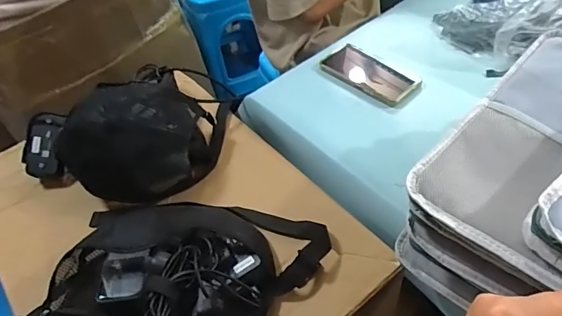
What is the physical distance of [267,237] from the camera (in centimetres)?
56.3

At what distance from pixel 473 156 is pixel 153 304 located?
351 mm

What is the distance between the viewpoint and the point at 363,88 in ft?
2.22

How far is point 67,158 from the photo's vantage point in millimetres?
693

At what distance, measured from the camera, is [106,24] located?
1260 millimetres

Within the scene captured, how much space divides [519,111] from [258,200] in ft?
1.19

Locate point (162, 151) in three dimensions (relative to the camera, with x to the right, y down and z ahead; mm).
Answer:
(-169, -8, 622)

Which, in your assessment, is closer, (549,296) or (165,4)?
(549,296)

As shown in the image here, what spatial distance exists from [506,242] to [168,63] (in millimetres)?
1244

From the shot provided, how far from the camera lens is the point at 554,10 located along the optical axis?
2.060ft

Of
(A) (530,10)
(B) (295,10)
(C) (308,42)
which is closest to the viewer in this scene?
(A) (530,10)

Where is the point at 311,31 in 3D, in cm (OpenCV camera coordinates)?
(7.3, -28.8, 97.6)

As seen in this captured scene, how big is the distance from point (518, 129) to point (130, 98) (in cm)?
50.2

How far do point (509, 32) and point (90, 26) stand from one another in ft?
3.52

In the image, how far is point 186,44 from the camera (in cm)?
145.3

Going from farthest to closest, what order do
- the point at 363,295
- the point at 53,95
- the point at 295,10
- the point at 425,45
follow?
the point at 53,95, the point at 295,10, the point at 425,45, the point at 363,295

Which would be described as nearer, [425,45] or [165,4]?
[425,45]

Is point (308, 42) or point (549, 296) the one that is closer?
point (549, 296)

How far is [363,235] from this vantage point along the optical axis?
52.8 centimetres

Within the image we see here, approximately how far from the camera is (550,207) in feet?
0.93

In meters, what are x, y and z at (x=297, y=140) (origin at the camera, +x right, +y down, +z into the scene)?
(0.027, -0.026, 0.637)

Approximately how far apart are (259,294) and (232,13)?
1.34 meters

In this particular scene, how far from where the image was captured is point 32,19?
110.1 cm
